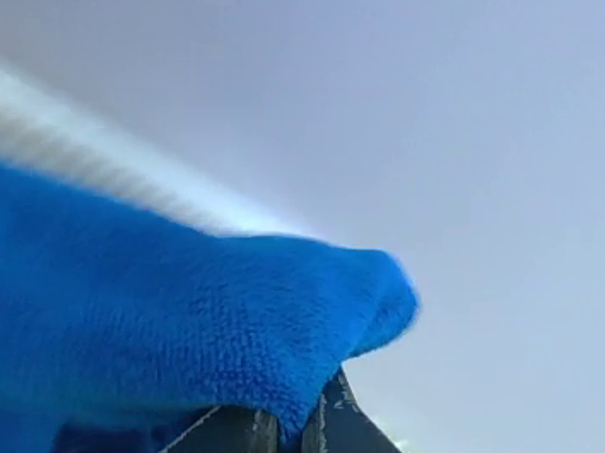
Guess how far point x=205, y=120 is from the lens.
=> Approximately 36.2 centimeters.
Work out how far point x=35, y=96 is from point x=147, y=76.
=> ~5.6 centimeters
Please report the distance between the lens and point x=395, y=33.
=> Around 27.8 centimeters.
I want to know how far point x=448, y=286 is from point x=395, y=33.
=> approx 16.1 centimeters
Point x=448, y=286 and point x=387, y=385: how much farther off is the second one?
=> Approximately 10.7 centimeters.
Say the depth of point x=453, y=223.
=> Point x=453, y=223 sits about 34.3 centimeters away.
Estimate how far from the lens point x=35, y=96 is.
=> Somewhere near 34.0 centimeters.
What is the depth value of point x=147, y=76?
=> The depth is 35.2 centimeters.
